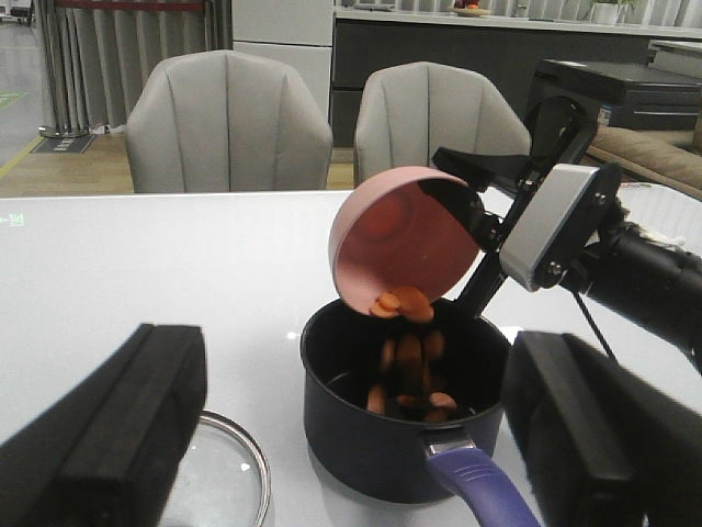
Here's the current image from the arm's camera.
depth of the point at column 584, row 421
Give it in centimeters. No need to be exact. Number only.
8
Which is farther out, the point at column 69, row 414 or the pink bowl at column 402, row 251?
pink bowl at column 402, row 251
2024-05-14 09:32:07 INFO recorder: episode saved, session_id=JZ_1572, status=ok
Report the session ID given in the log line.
The session ID is JZ_1572.
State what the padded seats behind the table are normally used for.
They are chairs, normally used for sitting on.
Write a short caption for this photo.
A robot arm tips orange pieces from a pink bowl into a black pot on a white table.
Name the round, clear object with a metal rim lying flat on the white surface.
It looks like a glass pot lid.
